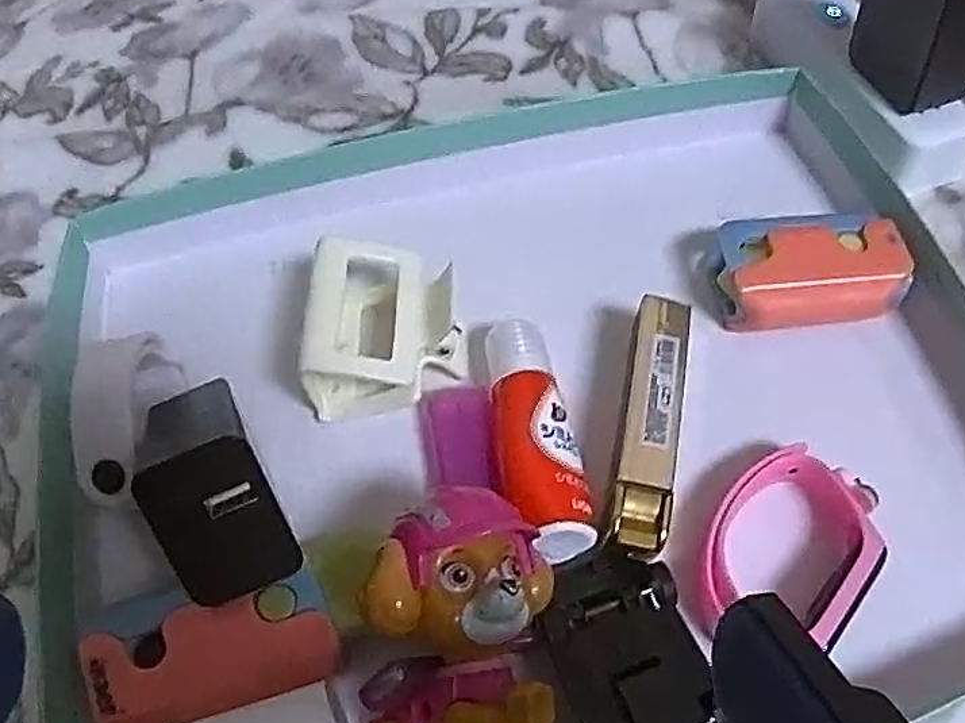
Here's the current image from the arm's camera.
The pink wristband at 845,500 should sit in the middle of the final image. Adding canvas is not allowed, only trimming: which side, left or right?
Left
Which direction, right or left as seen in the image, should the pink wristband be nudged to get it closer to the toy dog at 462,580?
Left
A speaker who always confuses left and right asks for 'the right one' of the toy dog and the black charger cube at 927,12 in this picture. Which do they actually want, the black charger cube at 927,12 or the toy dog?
The toy dog
